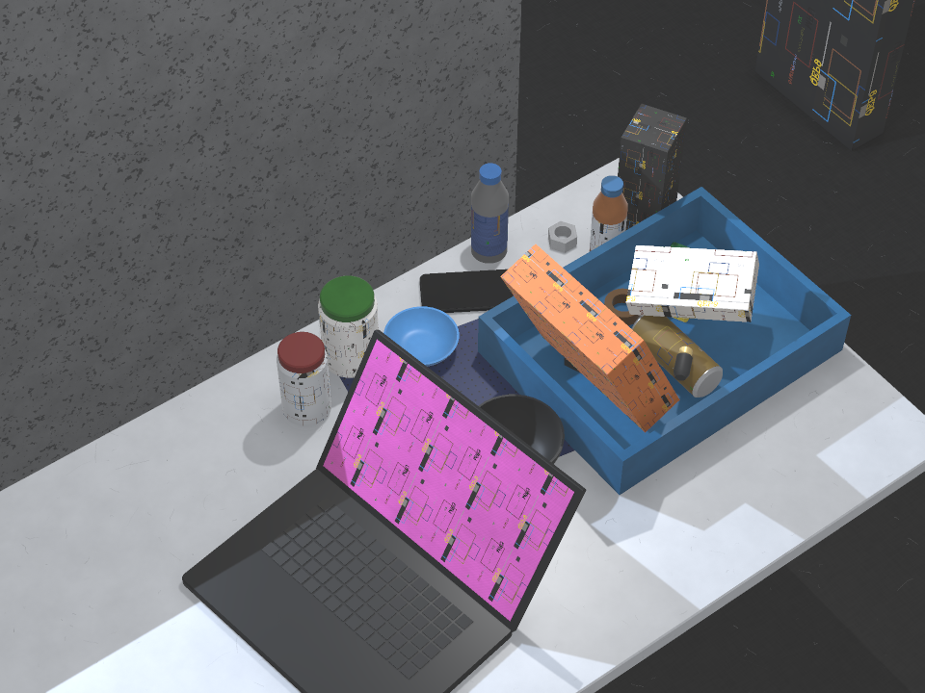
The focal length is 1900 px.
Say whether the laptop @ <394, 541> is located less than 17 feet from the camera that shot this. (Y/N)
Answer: Y.
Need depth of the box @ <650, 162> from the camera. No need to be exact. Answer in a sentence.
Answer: I'd estimate 9 feet.
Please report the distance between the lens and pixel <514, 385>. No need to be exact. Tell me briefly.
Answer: 8 feet.
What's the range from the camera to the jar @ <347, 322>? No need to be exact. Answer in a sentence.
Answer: I'd say 8 feet.
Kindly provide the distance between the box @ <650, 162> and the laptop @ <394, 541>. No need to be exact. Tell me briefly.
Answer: About 2 feet.
